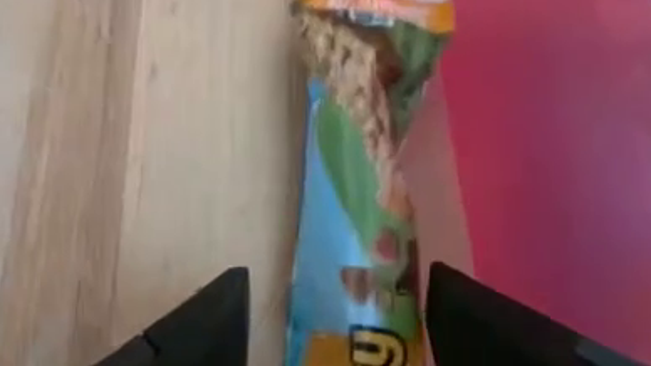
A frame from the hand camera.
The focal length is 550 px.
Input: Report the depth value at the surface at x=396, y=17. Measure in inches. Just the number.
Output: 5.1
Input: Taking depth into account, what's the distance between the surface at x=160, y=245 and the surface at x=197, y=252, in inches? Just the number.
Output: 0.3
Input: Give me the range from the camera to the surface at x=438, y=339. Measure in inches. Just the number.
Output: 3.9
